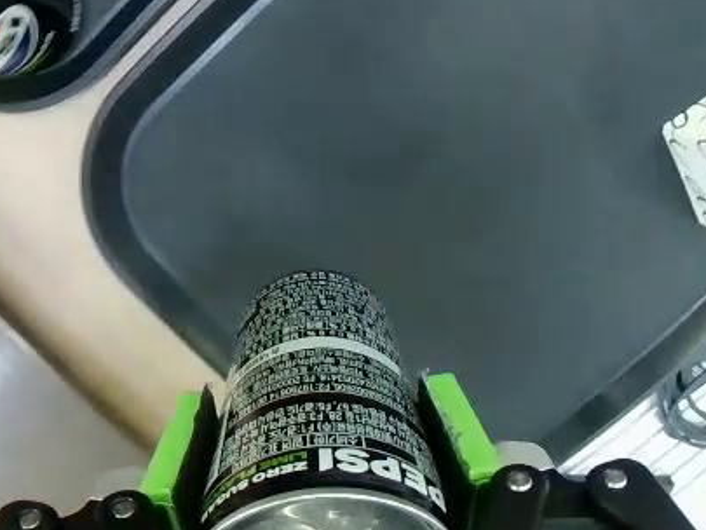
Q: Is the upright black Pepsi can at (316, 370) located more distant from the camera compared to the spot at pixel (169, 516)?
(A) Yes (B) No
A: (A) Yes
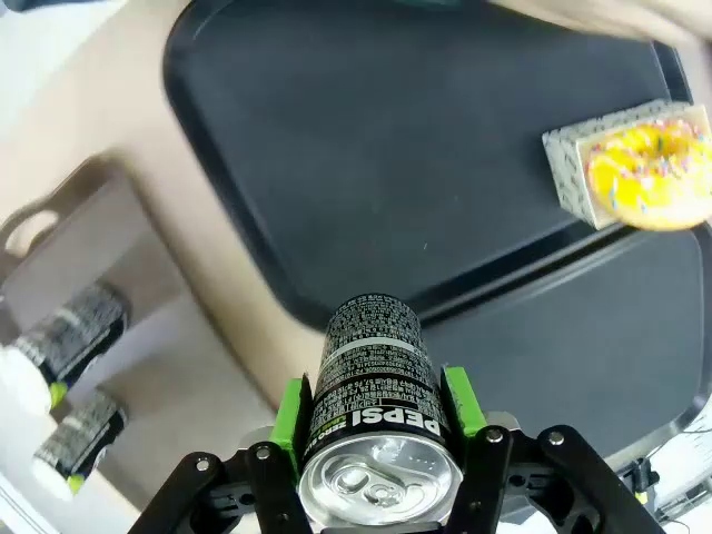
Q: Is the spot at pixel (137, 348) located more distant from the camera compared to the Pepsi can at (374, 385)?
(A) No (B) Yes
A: (B) Yes
